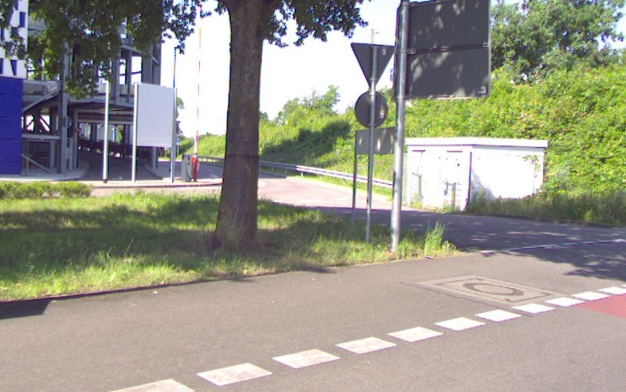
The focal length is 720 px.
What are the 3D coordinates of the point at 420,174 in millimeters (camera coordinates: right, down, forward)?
(4307, -856, 30436)

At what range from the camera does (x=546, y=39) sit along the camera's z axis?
239ft

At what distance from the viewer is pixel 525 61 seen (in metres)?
71.5

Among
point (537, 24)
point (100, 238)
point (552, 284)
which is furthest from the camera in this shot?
point (537, 24)

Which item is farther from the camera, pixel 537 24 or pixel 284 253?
pixel 537 24

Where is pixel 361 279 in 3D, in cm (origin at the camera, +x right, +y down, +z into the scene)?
(54, 94, 862)

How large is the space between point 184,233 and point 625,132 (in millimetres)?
21983

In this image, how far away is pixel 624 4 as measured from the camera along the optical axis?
74.2 metres

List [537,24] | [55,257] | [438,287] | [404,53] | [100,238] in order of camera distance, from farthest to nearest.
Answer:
[537,24] > [100,238] > [404,53] > [55,257] > [438,287]

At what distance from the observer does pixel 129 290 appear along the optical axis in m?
6.99

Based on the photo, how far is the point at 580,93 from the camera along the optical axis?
117 ft

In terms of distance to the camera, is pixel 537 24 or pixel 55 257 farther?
pixel 537 24

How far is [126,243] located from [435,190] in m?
19.2

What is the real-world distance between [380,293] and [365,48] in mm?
5254

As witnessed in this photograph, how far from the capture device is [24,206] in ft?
56.2

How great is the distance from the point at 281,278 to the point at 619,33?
238 feet

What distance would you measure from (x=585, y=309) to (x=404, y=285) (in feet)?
6.07

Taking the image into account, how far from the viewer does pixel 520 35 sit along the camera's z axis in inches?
2804

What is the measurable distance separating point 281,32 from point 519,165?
13253 millimetres

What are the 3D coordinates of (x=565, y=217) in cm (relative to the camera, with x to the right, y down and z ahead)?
(683, 55, 2109)

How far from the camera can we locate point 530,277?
9.86 metres

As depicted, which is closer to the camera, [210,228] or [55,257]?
[55,257]

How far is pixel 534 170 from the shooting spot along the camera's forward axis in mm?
27653
